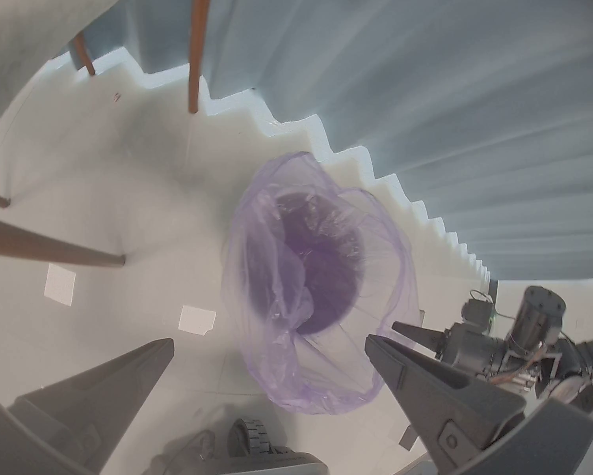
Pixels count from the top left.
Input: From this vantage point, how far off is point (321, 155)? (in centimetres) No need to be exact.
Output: 64 centimetres
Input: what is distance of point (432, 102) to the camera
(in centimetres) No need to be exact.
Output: 37 centimetres
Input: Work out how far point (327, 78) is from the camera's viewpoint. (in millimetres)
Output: 399 millimetres
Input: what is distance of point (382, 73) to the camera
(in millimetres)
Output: 388 millimetres
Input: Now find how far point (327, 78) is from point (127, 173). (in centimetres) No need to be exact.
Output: 51 centimetres
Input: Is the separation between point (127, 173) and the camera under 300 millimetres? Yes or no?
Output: no
